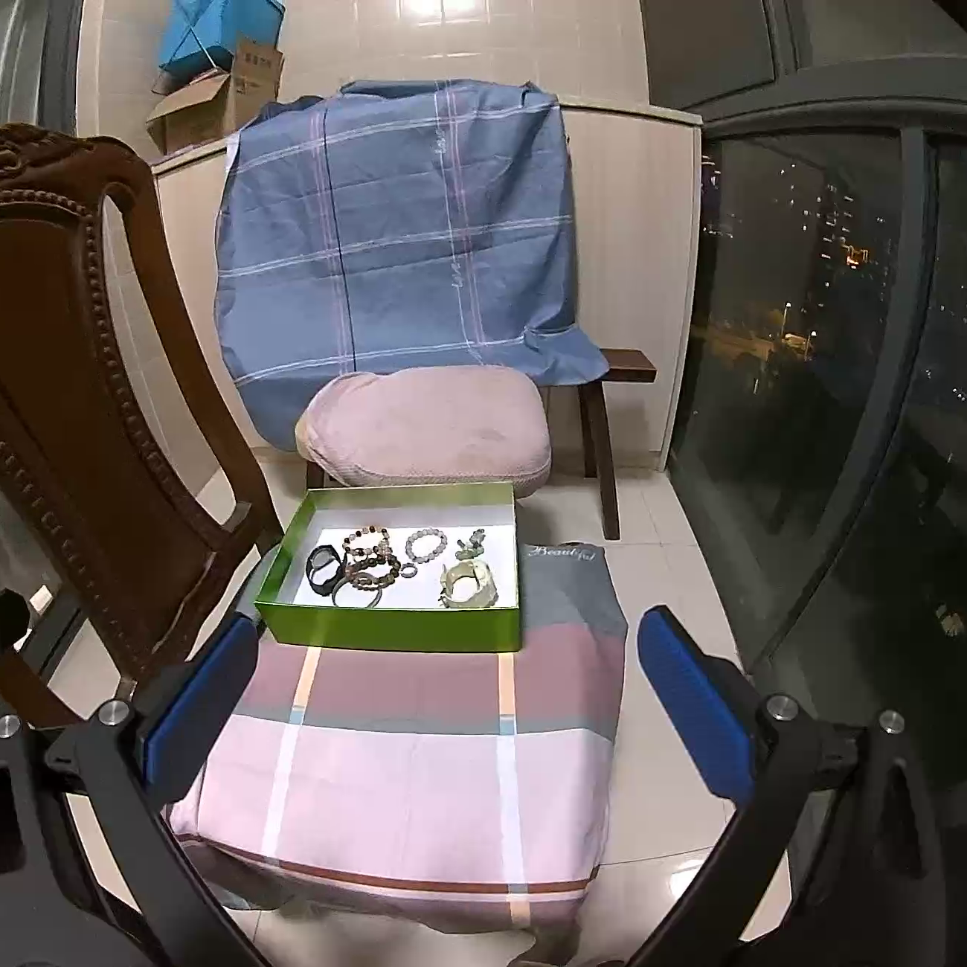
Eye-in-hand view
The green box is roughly 29.8 cm across.
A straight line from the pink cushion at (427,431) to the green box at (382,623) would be 33.4 cm long.
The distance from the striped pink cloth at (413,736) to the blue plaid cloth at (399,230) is 108.4 cm.
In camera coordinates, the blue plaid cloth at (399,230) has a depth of 102.3 cm.
